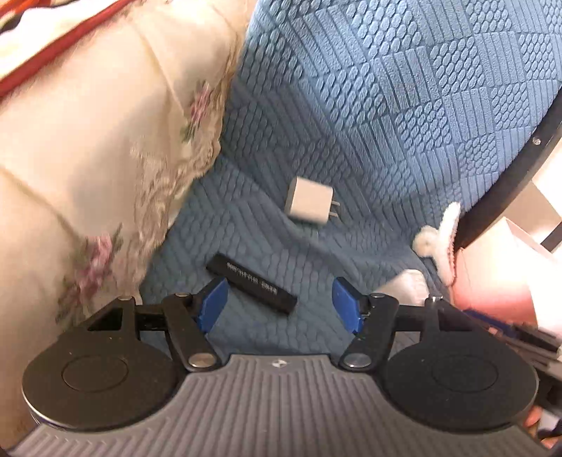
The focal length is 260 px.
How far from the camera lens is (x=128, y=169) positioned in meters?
0.14

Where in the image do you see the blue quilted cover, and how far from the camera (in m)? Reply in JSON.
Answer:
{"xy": [369, 116], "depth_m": 0.213}

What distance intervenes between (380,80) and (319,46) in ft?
0.19

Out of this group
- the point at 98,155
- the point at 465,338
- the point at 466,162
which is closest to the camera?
the point at 465,338

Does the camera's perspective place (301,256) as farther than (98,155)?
Yes

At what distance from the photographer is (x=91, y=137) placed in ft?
0.35

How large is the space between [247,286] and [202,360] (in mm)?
149

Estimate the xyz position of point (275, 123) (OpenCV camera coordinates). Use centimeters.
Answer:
(-0.6, -8.9, 22.7)

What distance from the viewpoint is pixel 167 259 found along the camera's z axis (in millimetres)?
205

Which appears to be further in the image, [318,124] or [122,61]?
[318,124]

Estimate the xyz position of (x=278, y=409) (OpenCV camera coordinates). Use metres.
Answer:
(-0.001, 0.039, 0.046)

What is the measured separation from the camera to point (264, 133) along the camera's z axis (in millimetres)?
233

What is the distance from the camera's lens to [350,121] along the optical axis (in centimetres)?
21.9

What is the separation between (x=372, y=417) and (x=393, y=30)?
235mm

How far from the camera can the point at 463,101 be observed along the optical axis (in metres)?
0.18

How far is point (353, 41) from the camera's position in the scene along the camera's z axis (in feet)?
0.55

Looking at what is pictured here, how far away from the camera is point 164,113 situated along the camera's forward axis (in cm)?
16.3

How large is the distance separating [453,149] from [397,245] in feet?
0.44
